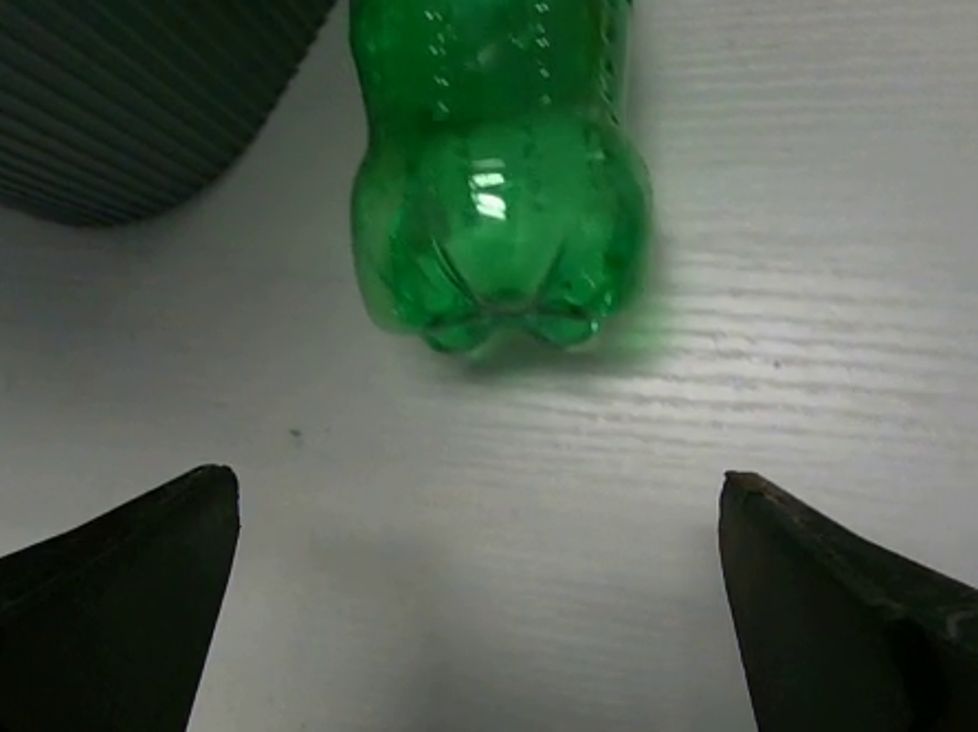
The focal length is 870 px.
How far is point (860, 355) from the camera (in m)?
0.188
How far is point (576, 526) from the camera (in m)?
0.198
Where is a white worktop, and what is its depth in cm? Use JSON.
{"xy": [961, 209], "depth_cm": 18.7}
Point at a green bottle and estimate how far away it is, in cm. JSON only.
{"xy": [499, 143], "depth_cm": 16.0}
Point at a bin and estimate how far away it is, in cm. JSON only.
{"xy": [60, 34], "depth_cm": 16.7}
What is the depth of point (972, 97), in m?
0.190
